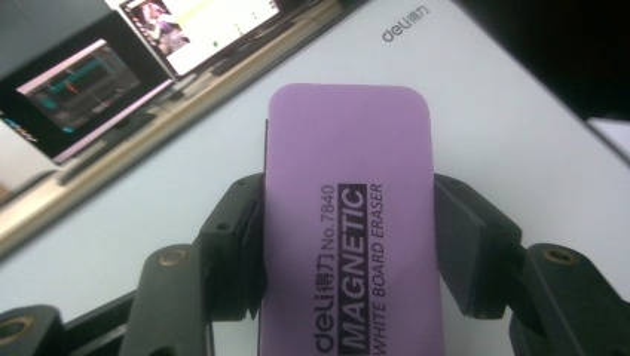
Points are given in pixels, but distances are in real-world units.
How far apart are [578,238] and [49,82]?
1.772 meters

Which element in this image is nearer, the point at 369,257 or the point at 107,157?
the point at 369,257

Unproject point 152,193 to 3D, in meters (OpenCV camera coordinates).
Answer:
(-0.064, 0.006, 0.125)

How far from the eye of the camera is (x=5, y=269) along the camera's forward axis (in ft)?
0.376

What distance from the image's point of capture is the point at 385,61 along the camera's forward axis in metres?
0.148

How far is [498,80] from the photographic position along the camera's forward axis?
150 millimetres

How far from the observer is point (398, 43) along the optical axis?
15.2 centimetres

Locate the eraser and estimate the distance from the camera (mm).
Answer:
[349, 223], 94 mm

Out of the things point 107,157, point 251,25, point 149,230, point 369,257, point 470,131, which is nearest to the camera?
point 369,257

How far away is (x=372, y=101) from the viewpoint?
0.096 metres

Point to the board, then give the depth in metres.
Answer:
(505, 126), 0.143 metres

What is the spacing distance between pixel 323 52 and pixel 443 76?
0.057 meters

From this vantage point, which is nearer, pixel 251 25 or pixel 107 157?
pixel 107 157

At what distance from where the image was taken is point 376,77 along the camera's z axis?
0.478 ft

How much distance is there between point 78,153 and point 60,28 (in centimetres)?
251.5

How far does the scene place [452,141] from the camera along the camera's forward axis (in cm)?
13.9

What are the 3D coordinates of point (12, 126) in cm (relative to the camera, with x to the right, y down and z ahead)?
(-125.2, -21.3, 132.4)

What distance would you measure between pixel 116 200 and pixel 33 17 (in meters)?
4.216

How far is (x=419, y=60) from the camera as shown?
15.0cm
